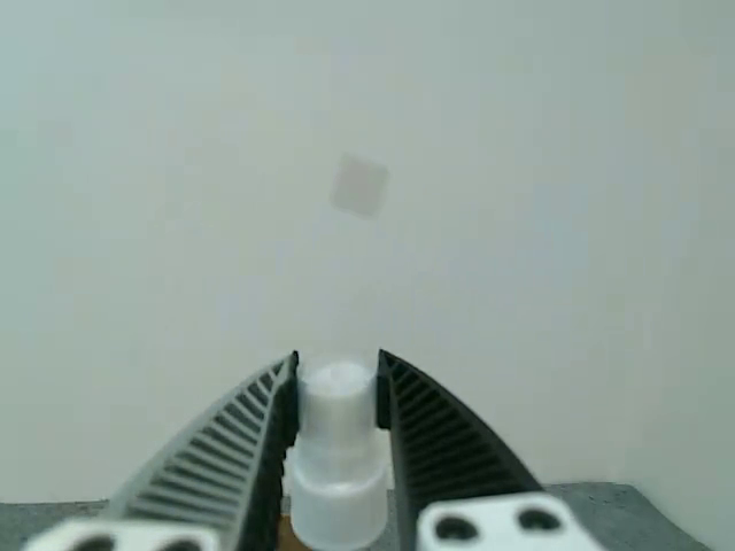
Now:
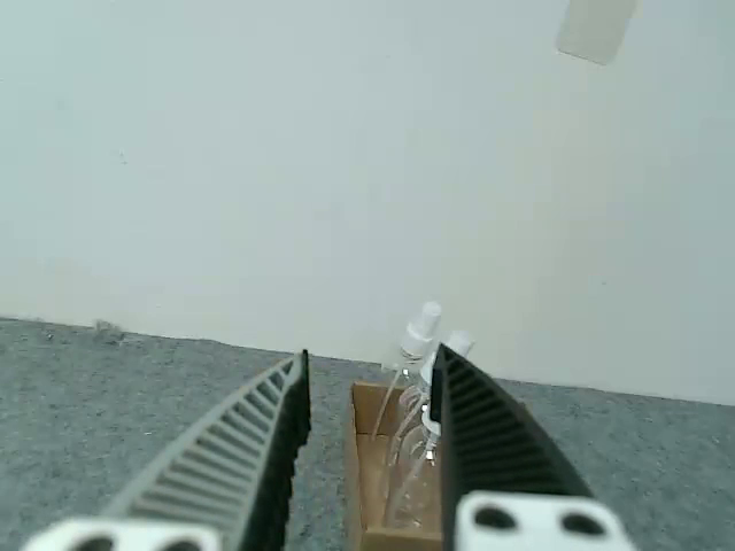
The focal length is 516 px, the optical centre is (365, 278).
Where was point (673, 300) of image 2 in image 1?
hidden
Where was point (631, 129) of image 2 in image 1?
[392, 269]
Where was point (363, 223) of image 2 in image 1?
[160, 360]
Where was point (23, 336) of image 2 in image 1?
out of view
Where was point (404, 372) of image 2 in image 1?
hidden
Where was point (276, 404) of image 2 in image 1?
on the gripper
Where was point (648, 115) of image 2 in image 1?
[403, 258]
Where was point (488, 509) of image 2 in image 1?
on the gripper
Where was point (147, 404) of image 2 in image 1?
out of view
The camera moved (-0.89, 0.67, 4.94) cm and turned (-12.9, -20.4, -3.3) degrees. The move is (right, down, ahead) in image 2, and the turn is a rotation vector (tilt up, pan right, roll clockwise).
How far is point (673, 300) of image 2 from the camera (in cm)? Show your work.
Match in image 1: hidden, so can't triangulate
Depth by eye ≈ 56.9 cm
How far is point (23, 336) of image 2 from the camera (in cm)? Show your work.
Match in image 1: out of view, so can't triangulate
Depth by eye ≈ 52.5 cm
